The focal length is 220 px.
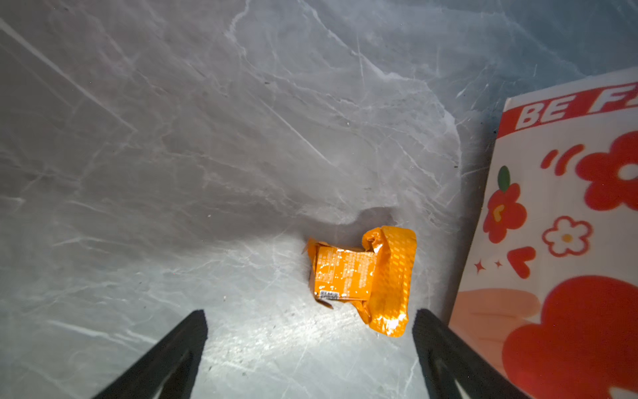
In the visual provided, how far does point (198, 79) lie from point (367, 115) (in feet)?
0.392

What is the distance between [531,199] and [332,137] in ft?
0.421

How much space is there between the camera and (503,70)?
19.8 cm

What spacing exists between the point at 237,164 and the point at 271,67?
0.222 feet

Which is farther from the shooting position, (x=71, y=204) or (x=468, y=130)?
(x=468, y=130)

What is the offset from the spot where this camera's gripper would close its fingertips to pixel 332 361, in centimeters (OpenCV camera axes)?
(1.7, 6.5, 7.3)

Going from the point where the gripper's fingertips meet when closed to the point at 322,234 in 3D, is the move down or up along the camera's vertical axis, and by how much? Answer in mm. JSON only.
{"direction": "up", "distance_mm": 24}

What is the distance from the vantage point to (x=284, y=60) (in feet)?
0.515

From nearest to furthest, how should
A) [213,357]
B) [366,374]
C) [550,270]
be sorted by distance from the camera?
[550,270], [213,357], [366,374]

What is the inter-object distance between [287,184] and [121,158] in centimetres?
10.3

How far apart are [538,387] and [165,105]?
0.248 metres

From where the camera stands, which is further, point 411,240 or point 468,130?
point 468,130

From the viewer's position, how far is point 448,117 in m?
0.185

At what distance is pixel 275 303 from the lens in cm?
15.8

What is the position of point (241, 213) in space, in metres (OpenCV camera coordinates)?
(-0.047, 0.011, 0.152)

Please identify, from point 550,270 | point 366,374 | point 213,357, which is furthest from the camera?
point 366,374

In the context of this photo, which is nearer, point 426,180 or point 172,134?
point 172,134

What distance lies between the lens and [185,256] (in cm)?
14.5

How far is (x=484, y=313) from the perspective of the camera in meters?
0.146

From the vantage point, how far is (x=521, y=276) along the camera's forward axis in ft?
0.426

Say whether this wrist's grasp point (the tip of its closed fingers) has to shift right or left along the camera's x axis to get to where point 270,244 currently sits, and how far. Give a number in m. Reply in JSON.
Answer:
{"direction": "left", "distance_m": 0.028}

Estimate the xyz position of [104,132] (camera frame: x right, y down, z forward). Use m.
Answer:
(-0.125, -0.036, 0.135)

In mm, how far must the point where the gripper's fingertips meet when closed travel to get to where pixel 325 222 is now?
79

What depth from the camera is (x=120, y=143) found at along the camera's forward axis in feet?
0.449

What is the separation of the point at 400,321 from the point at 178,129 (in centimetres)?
18.9

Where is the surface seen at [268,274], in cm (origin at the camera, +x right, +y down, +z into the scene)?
(-3.0, 5.1, 15.6)

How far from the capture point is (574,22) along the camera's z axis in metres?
0.215
